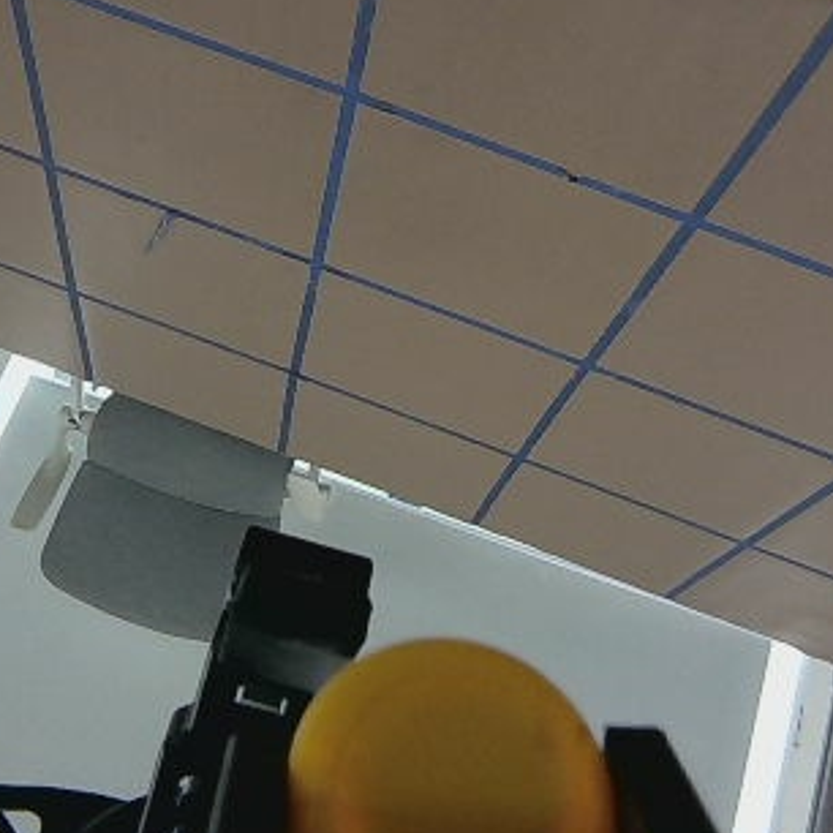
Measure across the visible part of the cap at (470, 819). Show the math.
Actual size ≈ 3.5 cm
Endpoints: (292, 819), (613, 819)
Size in pixels = 613 - 292 = 321 px
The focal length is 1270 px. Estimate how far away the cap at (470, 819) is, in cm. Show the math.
Depth = focal length · actual size / size in pixels = 1270 · 3.5 / 321 = 13.8 cm
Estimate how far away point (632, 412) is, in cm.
109.9
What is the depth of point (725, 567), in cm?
133.5
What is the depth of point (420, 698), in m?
0.145
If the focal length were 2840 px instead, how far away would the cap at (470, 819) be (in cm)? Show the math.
Depth = focal length · actual size / size in pixels = 2840 · 3.5 / 321 = 31.0 cm
